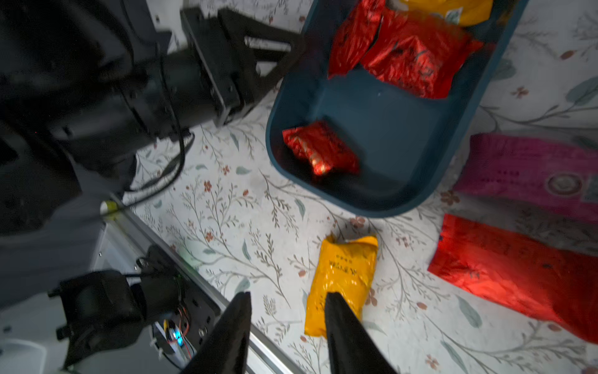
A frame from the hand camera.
Input: Locate a loose orange sachet and estimate the distance from the camera (centimeters).
Output: column 343, row 275, 19.9 cm
Input: Looking at this photo, what's the depth of the large red sachet @ column 518, row 269, in centimeters?
Output: 15.7 cm
Input: How far does point column 490, row 206 lie from the point of view of this shot, in centimeters?
Output: 18.8 cm
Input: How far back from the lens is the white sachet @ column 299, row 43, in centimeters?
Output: Can't see any white sachet
Input: Based on this photo, what's the distance between point column 526, row 216 and point column 287, row 145, in centimeters?
Output: 22.4 cm
Input: Is the separation between the small red sachet @ column 320, row 151 and the camera under 10 cm?
Output: No
